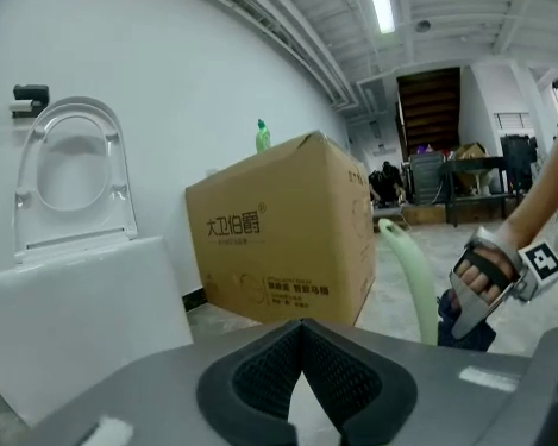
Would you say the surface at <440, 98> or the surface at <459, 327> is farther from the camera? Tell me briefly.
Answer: That's the surface at <440, 98>.
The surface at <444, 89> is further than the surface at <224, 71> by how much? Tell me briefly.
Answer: By about 3.0 feet.
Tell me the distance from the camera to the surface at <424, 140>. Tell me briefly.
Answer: Somewhere near 10.2 feet.
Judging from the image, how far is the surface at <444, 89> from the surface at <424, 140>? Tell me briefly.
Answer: Roughly 4.1 feet.
